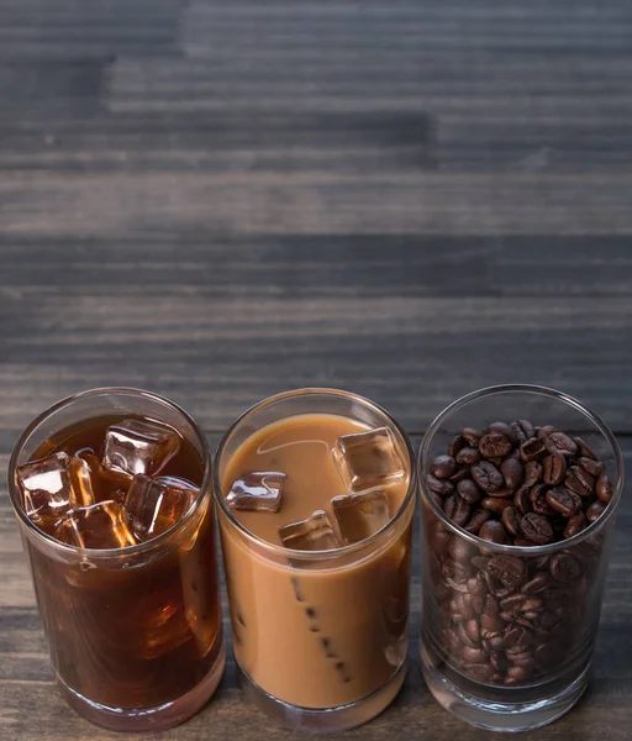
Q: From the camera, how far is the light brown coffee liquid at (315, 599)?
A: 65.6 centimetres
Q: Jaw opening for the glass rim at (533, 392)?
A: 6.9 centimetres
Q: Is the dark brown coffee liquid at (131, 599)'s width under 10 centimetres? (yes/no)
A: Yes
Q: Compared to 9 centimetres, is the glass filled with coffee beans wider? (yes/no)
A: No
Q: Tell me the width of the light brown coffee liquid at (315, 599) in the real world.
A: 6.3 centimetres
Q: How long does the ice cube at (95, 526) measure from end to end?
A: 2.4 centimetres
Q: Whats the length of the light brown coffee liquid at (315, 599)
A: 10.0 centimetres
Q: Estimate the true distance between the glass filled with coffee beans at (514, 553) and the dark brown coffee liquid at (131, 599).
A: 13.0 centimetres
